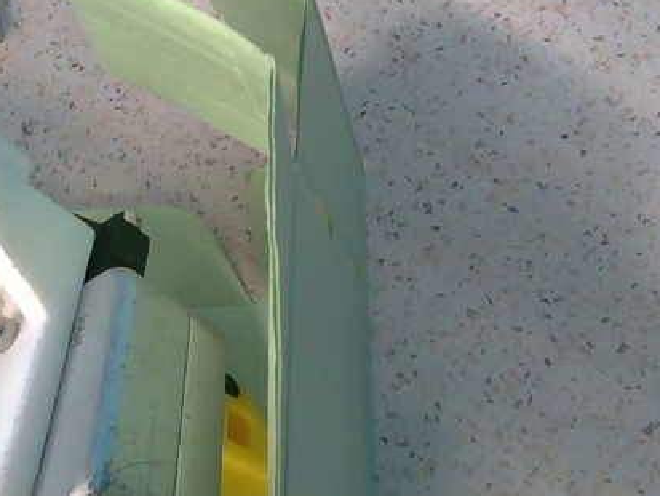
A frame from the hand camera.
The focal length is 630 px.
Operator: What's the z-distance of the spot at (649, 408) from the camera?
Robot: 0.199 m
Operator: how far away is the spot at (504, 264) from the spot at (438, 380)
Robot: 0.045 m
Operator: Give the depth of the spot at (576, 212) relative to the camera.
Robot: 0.221 m
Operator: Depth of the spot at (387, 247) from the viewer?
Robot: 0.223 m
